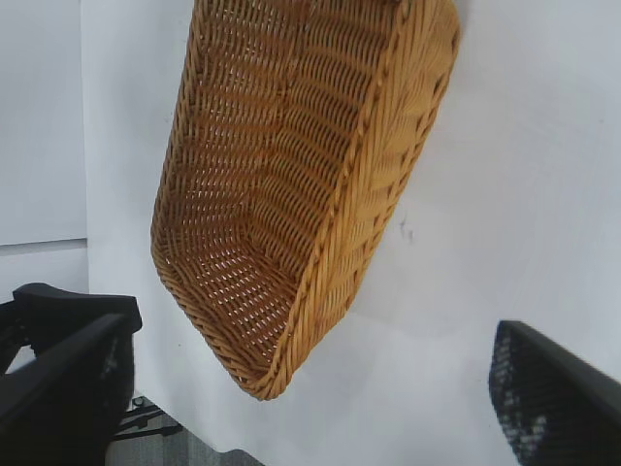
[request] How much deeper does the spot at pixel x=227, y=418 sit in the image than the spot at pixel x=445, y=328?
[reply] 183 mm
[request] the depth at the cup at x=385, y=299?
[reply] I can't spot any cup.
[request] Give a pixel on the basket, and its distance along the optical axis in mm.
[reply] x=291, y=193, 389 mm
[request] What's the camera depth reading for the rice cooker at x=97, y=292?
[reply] I can't see the rice cooker here.
